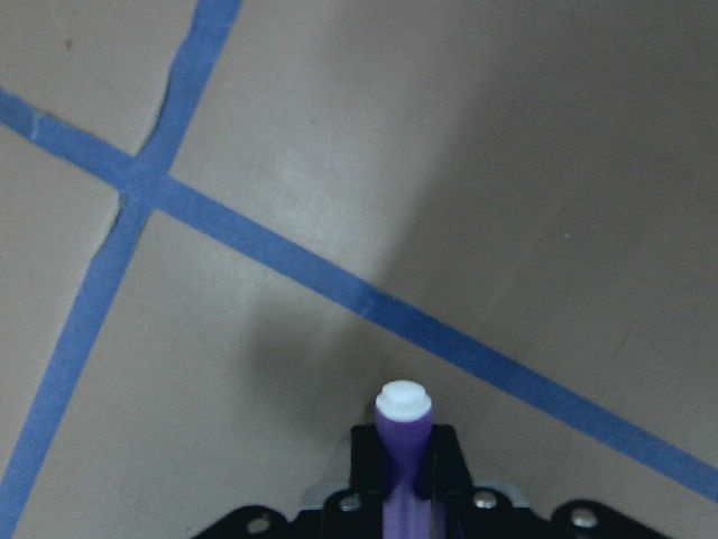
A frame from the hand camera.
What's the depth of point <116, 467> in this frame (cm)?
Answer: 16.7 cm.
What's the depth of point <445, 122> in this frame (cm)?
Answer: 13.8 cm.
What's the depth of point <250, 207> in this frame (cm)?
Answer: 14.5 cm.
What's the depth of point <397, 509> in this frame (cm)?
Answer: 14.6 cm.
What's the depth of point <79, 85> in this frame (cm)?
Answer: 13.7 cm.
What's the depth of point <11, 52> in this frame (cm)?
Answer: 13.5 cm.
